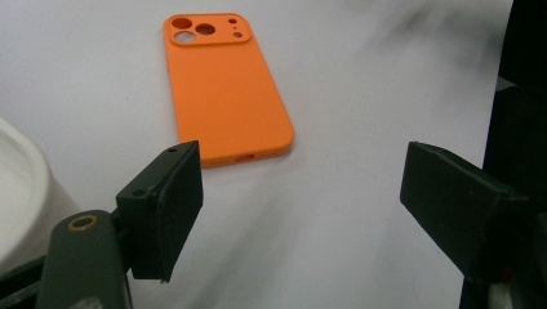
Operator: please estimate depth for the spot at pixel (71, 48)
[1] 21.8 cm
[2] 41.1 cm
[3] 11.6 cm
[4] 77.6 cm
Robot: [1] 21.8 cm
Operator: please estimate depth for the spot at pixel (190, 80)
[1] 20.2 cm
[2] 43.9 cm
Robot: [1] 20.2 cm
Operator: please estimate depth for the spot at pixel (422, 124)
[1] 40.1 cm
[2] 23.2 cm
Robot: [2] 23.2 cm
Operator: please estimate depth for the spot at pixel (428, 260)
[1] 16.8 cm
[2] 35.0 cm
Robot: [1] 16.8 cm
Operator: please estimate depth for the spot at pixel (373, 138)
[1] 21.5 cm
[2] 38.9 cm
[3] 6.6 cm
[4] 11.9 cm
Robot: [1] 21.5 cm
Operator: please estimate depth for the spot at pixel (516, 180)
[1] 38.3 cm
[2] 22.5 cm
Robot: [2] 22.5 cm
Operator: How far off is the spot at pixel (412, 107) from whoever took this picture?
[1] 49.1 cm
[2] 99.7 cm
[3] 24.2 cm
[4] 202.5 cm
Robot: [3] 24.2 cm
